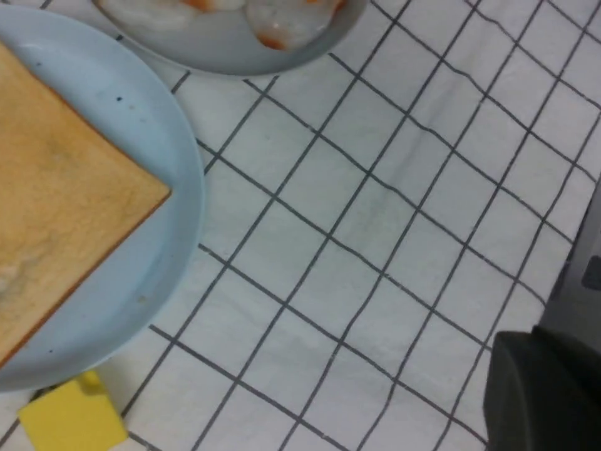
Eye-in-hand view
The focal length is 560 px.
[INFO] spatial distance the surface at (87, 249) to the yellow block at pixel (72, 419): 80 millimeters.
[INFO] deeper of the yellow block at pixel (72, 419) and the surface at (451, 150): The surface at (451, 150).
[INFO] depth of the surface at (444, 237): 357 millimeters.
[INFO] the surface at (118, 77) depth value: 311 millimeters.
